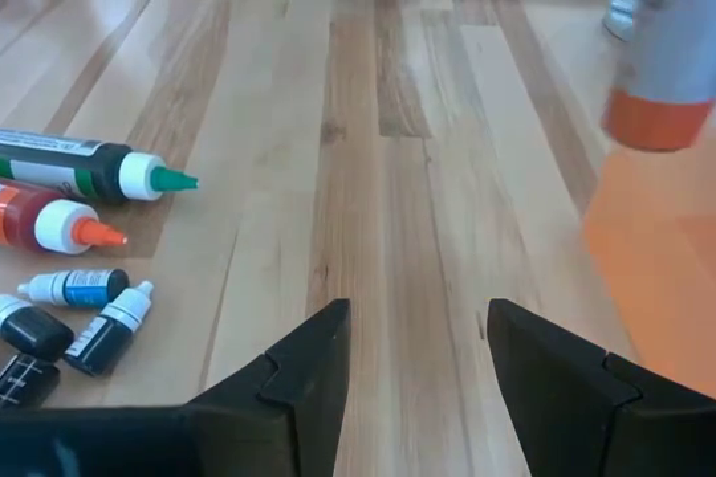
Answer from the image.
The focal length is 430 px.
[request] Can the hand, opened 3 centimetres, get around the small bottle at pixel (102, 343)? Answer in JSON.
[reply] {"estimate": true}
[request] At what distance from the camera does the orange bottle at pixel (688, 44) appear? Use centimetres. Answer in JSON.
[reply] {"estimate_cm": 13.8}
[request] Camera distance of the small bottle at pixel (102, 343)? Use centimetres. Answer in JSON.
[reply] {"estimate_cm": 19.3}
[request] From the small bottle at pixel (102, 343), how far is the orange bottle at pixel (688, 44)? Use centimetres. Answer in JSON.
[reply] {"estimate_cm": 25.5}
